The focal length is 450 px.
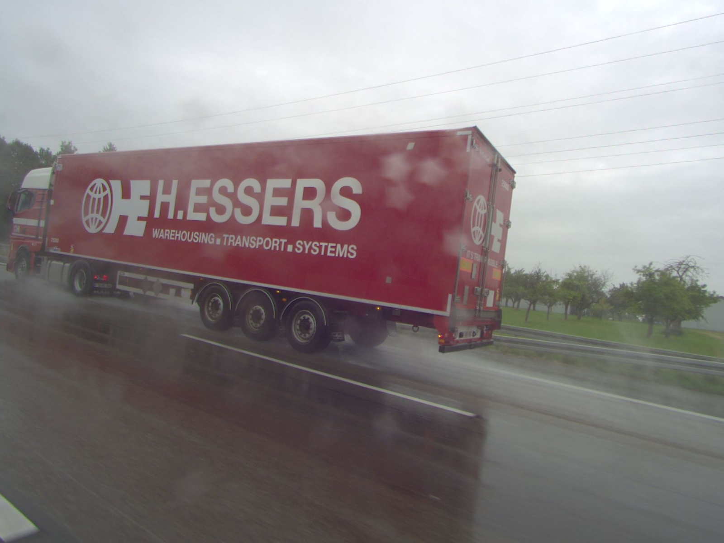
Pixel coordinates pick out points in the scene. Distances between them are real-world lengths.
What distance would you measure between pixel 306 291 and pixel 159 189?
17.8 ft

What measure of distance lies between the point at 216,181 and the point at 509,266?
6.74 meters

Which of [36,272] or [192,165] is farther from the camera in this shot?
[36,272]

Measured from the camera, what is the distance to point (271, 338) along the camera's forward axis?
9.11 m

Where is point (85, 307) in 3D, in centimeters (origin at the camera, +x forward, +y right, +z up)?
(1065, -632, -80)

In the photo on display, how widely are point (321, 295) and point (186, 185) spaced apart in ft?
15.9

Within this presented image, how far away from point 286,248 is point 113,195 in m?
6.54

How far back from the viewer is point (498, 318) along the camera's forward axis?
257 inches

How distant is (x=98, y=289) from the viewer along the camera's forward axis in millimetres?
12671

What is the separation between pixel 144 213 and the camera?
38.4 feet

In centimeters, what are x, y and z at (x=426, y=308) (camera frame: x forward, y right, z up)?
(715, 106, -58)

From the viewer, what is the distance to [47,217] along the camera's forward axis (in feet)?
48.2

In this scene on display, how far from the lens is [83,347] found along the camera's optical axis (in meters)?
12.2

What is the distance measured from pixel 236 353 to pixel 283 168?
3646mm

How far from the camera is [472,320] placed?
6691 mm

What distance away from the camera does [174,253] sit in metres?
10.9

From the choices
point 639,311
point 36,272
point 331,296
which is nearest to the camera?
point 331,296

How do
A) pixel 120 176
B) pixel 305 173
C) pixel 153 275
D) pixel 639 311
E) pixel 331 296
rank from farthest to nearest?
pixel 639 311, pixel 120 176, pixel 153 275, pixel 305 173, pixel 331 296

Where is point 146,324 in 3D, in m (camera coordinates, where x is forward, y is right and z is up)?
(9.48, -4.43, -1.05)

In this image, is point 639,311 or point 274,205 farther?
point 639,311

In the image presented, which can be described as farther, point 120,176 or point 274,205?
point 120,176

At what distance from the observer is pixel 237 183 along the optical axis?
32.5 ft

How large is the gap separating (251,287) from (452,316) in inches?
176
